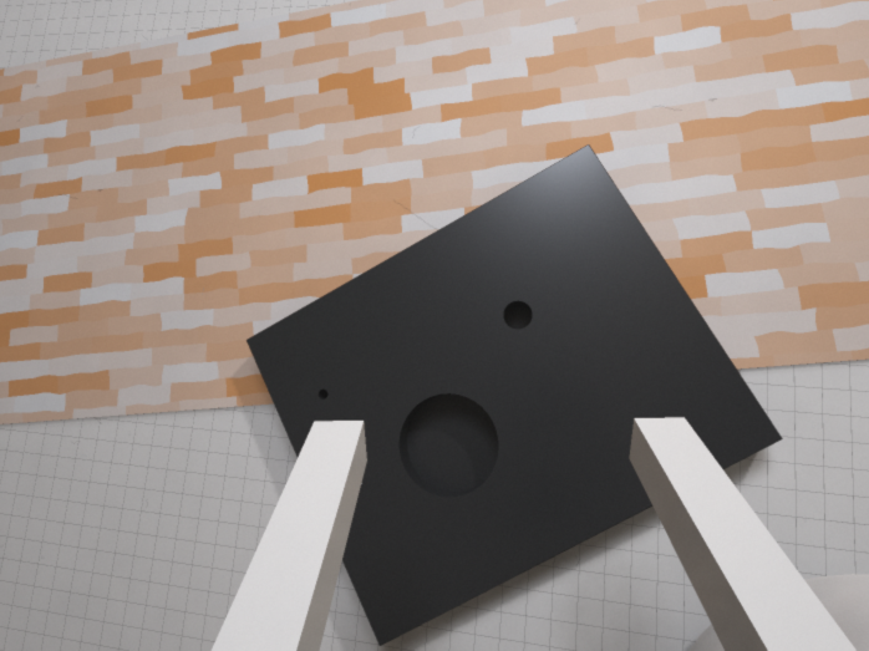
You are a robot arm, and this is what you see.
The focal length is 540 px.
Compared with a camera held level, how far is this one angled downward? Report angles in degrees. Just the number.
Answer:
76
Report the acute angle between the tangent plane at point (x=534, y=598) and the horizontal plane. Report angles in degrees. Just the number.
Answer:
0
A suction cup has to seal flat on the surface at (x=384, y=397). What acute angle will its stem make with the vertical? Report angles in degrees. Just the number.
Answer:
0
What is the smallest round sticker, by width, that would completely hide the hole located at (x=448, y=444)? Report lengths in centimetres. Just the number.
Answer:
4
